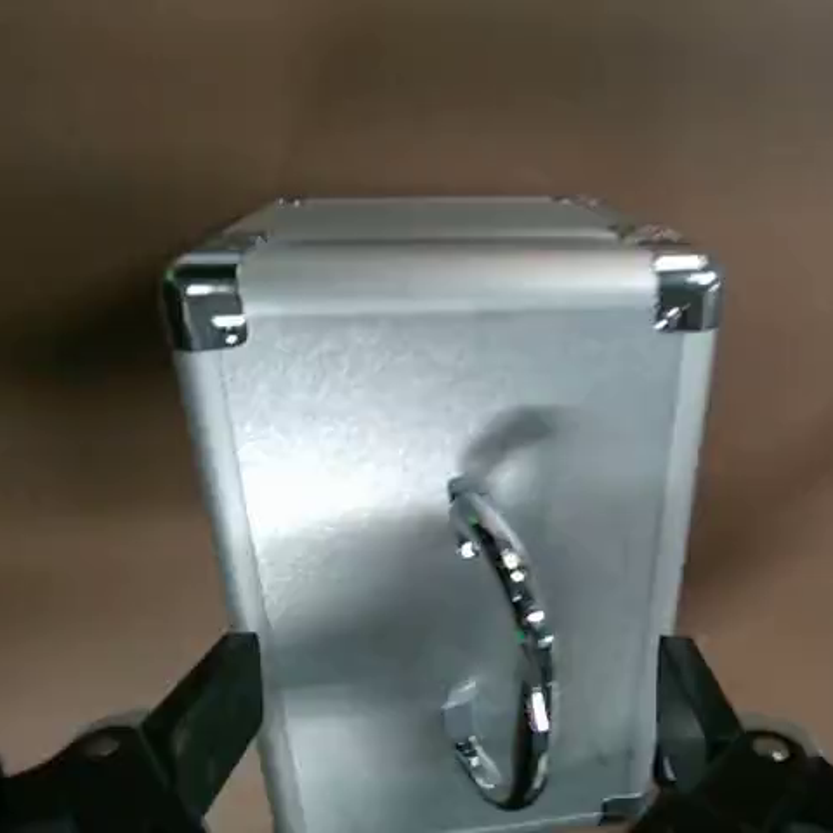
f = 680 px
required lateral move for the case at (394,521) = Left.
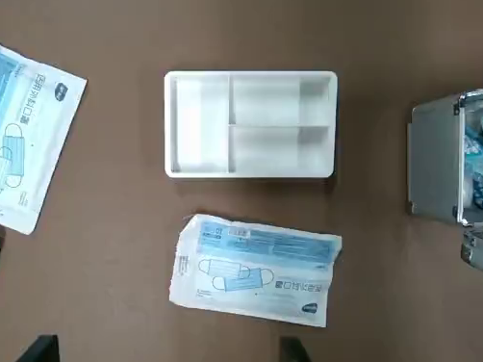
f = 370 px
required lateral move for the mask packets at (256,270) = Right.
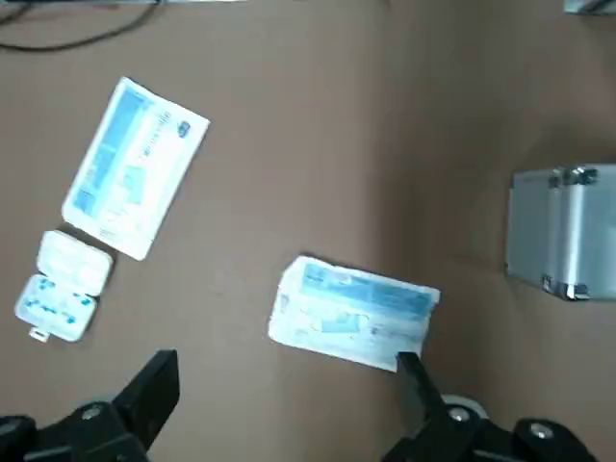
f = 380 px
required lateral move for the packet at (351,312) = Right.
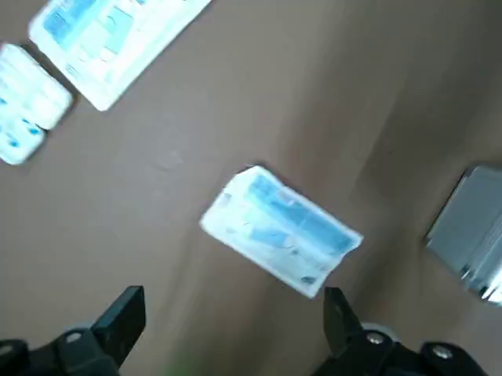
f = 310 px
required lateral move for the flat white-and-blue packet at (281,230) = Right.
